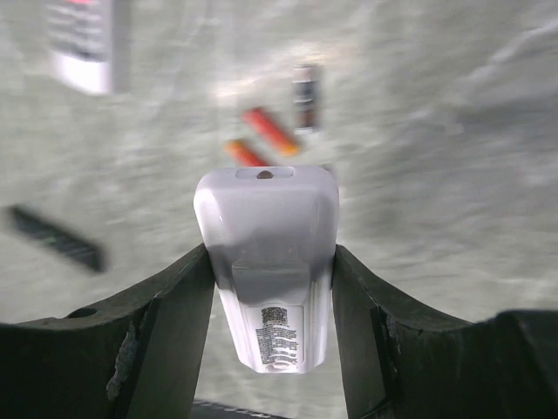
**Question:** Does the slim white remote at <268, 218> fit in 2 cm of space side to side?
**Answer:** nope

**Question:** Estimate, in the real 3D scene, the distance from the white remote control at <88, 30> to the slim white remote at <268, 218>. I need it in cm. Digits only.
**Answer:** 24.9

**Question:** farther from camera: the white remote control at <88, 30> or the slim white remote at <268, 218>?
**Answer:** white remote control

